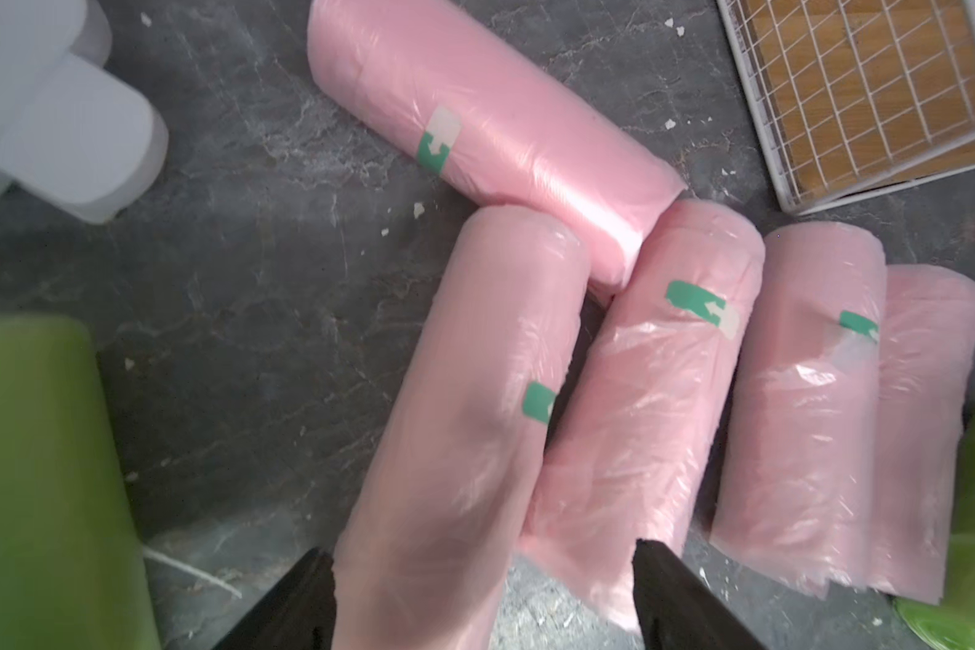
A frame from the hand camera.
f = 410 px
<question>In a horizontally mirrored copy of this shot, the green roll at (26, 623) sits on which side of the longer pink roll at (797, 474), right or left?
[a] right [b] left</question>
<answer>[a] right</answer>
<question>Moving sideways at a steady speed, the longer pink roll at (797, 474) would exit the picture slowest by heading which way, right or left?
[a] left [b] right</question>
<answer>[a] left</answer>
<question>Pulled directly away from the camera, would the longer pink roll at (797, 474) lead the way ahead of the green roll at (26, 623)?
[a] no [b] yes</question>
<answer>[b] yes</answer>
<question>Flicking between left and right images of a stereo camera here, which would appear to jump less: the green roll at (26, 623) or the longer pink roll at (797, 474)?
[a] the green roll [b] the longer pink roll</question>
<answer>[b] the longer pink roll</answer>
